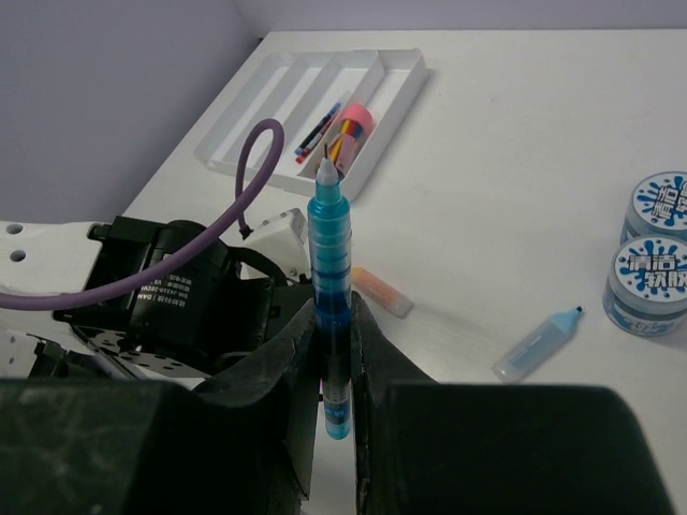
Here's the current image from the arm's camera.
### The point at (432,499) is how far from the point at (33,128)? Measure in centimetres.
86.6 cm

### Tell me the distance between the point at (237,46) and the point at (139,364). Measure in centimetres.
88.5 cm

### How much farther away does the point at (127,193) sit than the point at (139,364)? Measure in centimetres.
59.4 cm

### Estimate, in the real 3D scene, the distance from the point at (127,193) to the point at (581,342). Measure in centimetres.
81.4 cm

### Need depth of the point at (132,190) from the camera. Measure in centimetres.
83.1 cm

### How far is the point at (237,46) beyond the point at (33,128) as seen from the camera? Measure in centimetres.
25.1 cm

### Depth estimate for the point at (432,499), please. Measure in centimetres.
2.9 cm

